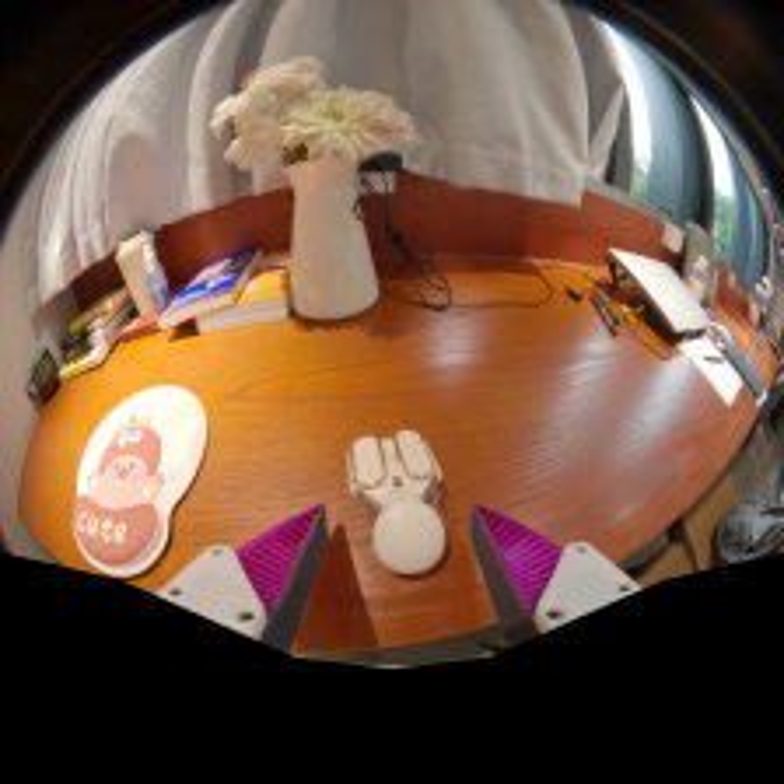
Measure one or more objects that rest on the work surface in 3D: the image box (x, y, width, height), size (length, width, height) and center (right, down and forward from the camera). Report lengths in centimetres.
- white paw-shaped device: [346, 430, 98, 144], [10.0, 6.0, 4.0], [0.5, 7.5, 19.9] cm

